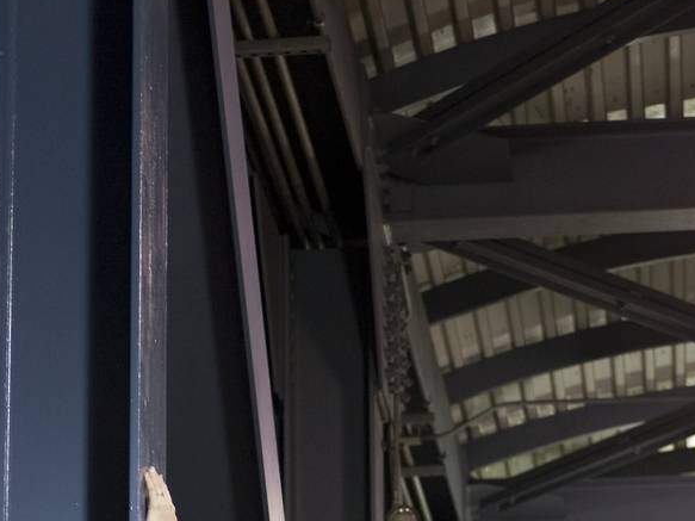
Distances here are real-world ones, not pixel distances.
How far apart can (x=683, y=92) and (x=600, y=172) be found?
2348 millimetres

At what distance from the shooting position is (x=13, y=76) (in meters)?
8.08

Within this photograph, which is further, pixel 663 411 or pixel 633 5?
pixel 663 411

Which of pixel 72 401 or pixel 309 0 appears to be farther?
pixel 309 0

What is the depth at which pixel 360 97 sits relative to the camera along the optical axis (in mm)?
19004

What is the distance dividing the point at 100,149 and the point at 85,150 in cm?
3

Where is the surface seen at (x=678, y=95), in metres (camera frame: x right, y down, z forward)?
(1.77, -0.88, 22.29)

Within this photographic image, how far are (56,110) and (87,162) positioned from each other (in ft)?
0.56

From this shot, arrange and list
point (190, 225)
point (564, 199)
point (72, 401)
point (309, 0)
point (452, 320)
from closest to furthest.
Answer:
point (72, 401)
point (190, 225)
point (309, 0)
point (564, 199)
point (452, 320)

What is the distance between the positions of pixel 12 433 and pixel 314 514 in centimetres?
1216

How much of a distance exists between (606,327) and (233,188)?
17.9m

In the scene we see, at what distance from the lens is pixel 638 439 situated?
27.6m

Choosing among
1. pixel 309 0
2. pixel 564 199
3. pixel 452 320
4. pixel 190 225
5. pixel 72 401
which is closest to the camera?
pixel 72 401

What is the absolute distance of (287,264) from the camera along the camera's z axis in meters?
19.9

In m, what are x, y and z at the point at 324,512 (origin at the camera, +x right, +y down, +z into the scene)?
(-0.11, 1.18, 19.60)

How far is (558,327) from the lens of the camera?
2862 cm

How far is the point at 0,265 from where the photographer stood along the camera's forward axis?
7727 millimetres

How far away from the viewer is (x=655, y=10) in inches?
688

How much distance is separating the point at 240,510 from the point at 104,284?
10.5ft

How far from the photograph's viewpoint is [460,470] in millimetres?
30033

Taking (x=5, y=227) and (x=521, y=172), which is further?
(x=521, y=172)

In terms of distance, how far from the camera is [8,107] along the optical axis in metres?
8.01

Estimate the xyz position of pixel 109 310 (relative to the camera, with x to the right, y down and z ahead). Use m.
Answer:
(-0.43, 0.09, 7.61)
